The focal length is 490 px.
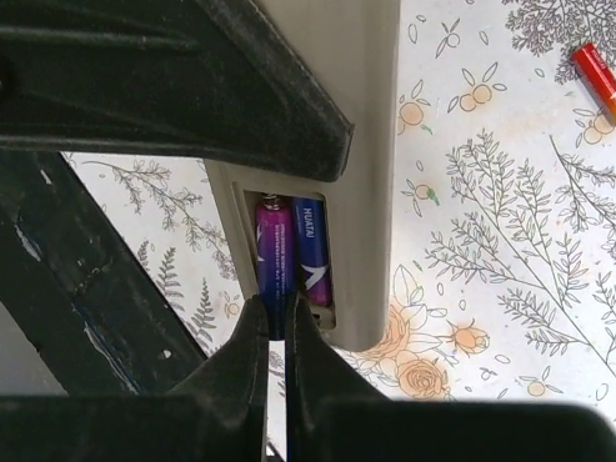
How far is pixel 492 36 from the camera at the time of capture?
25.5 cm

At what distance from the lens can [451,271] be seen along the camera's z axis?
11.12 inches

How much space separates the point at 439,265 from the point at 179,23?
22.9 centimetres

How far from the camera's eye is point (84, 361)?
354 mm

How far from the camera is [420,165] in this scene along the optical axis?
0.28 meters

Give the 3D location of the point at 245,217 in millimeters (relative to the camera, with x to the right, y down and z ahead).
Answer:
(-17, -3, 132)

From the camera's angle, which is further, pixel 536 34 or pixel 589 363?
pixel 589 363

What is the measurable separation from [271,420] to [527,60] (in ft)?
0.87

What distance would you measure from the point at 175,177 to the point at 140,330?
4.49 inches

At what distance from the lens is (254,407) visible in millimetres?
68

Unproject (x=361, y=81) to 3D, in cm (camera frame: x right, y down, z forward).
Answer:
(1.0, -2.8, 9.5)

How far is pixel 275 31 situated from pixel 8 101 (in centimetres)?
5.8

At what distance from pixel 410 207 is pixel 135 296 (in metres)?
0.20

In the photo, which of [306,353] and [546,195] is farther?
[546,195]

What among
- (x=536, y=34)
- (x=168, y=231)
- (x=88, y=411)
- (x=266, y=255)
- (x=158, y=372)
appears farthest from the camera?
(x=158, y=372)

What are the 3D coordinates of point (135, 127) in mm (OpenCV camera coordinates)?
(-35, -21, 100)

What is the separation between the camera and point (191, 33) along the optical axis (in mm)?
84

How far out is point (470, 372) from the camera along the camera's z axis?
292 millimetres

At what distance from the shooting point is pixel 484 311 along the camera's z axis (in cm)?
28.3

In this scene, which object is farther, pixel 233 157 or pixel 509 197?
pixel 509 197

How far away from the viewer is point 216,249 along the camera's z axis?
0.31 metres

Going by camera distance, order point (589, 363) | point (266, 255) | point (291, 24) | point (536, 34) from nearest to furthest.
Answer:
point (291, 24) → point (266, 255) → point (536, 34) → point (589, 363)

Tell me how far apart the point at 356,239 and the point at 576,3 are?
20.1 cm
